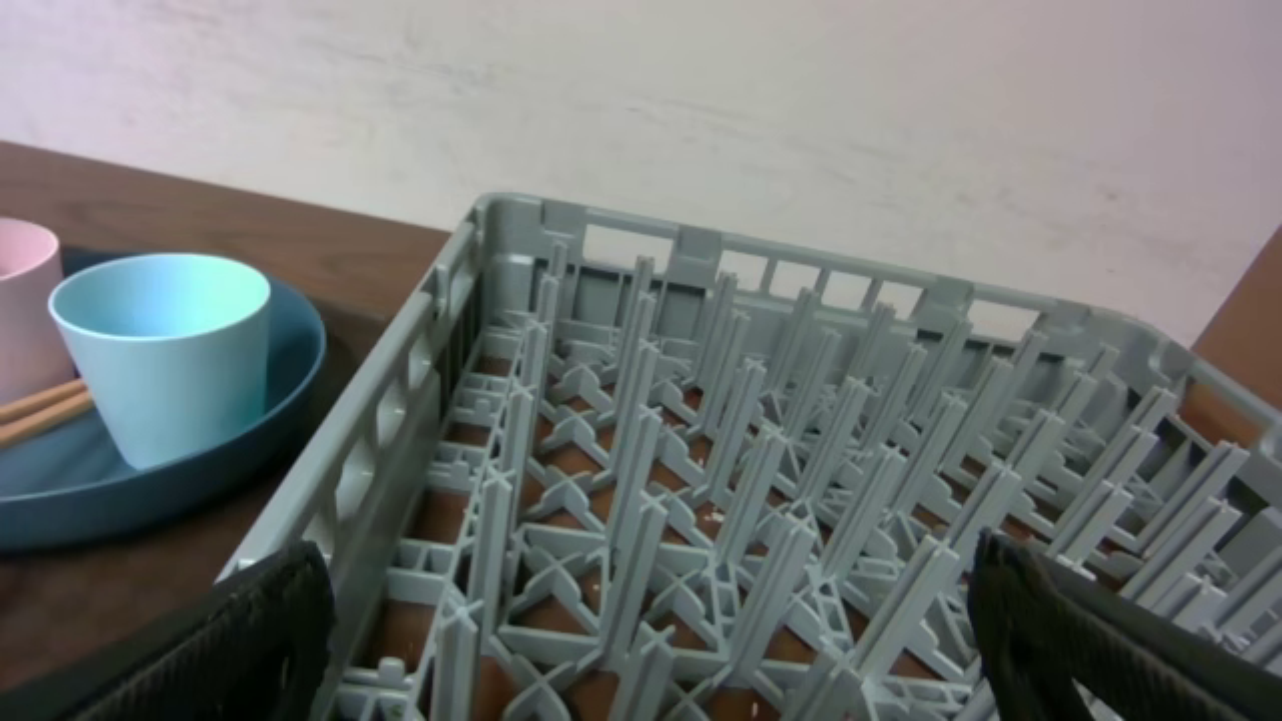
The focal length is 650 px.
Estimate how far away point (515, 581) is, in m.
0.280
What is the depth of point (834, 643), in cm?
28.1
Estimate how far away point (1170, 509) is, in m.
0.382
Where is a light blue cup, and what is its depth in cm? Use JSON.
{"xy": [157, 313], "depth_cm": 29.2}
